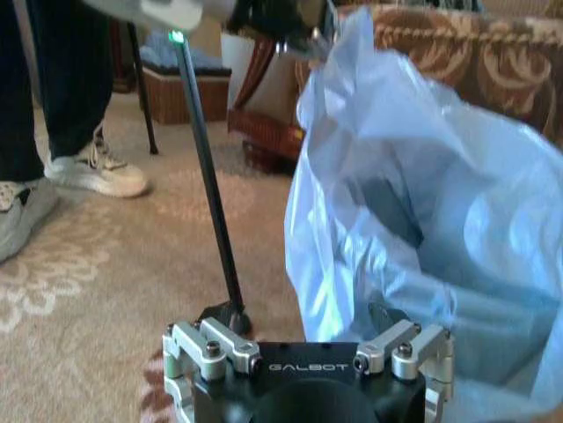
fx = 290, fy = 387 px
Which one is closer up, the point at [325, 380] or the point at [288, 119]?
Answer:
The point at [325, 380].
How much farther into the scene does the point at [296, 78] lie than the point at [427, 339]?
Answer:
789 millimetres.
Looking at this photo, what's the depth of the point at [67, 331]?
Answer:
455 millimetres.
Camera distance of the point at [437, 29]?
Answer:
697 millimetres.
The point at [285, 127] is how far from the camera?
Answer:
1014 millimetres.
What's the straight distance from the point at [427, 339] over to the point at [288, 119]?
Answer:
927 millimetres.
